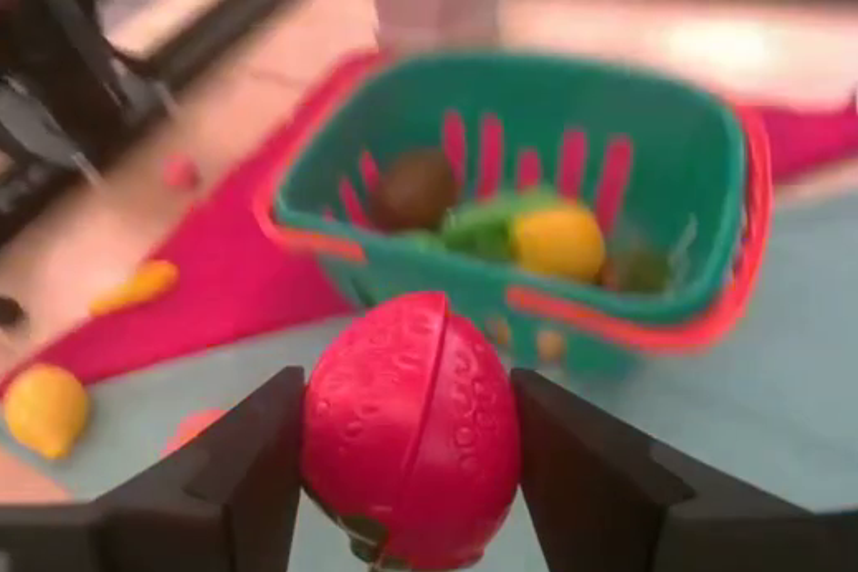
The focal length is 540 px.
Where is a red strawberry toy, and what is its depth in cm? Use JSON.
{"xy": [410, 429], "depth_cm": 8.3}
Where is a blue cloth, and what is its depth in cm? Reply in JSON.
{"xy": [774, 405], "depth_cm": 26.5}
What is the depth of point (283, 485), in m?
0.07
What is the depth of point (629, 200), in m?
0.33
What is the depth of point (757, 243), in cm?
22.2
